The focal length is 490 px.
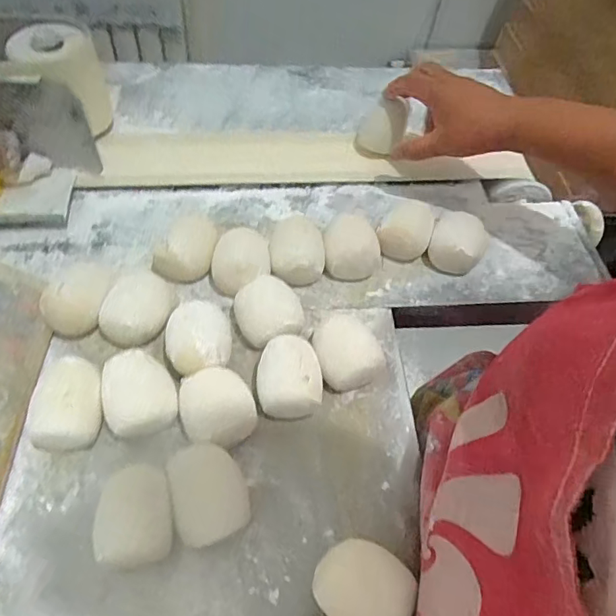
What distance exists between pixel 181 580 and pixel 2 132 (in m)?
0.43

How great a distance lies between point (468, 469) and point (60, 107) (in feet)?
1.55

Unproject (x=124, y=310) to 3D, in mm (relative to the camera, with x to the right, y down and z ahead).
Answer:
(-150, 2, 405)

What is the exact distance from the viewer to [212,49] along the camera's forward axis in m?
1.22

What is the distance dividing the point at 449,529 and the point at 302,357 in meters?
0.16

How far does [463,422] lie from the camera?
32.6 centimetres

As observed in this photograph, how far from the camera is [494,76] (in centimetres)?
69.5

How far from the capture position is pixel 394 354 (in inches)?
17.34

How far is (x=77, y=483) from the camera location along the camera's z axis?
36.5cm

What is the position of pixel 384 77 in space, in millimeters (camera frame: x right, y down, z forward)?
(102, -309, 660)

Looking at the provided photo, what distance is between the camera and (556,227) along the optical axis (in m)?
0.54

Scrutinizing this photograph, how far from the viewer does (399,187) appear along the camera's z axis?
55.3 cm

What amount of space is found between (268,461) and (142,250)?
0.24 m

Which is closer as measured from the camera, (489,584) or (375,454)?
(489,584)

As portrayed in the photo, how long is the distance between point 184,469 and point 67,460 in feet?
0.32

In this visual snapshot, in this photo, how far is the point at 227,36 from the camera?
115.8 cm

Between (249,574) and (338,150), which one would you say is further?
(338,150)

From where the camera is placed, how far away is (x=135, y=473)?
341mm

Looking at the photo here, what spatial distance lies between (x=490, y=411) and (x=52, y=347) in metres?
0.35

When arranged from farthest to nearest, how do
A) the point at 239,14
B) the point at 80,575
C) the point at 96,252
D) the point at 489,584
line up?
the point at 239,14 > the point at 96,252 > the point at 80,575 > the point at 489,584

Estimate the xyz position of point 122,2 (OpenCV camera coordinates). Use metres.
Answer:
(-0.431, -0.710, 1.145)

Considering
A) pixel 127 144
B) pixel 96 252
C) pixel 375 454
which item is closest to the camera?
pixel 375 454
